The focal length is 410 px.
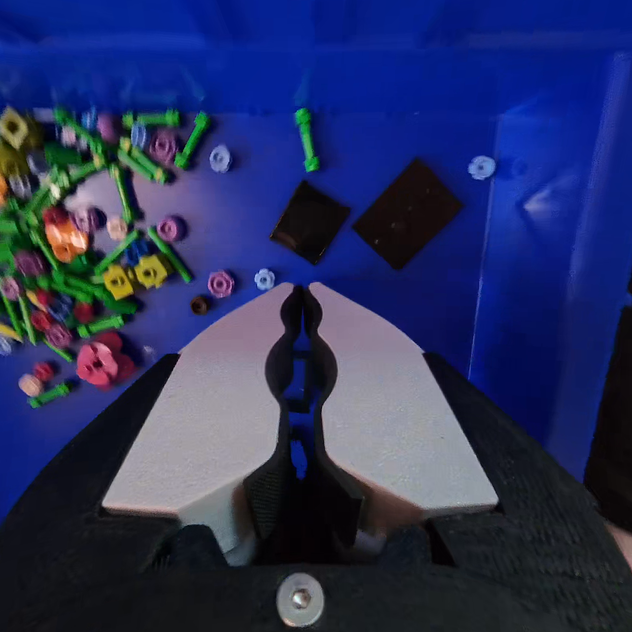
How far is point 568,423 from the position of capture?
0.387 ft

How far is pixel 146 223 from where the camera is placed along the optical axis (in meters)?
0.152

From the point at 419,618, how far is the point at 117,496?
1.85 inches

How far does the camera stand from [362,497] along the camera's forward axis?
0.067 m

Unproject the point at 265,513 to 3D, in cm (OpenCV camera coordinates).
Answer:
(-0.9, 3.5, 7.2)

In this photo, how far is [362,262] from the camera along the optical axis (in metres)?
0.154

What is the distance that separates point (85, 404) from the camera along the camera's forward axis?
6.82 inches

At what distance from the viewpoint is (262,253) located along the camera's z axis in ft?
0.503

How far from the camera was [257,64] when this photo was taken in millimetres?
101

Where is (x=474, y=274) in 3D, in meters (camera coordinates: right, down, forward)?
(0.058, -0.016, 0.154)

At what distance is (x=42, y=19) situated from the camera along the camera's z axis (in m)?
0.081

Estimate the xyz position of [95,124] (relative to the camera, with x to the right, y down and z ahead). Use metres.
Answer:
(-0.075, -0.065, 0.136)

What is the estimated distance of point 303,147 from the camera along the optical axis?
0.467ft

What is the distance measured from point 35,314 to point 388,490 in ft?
0.511
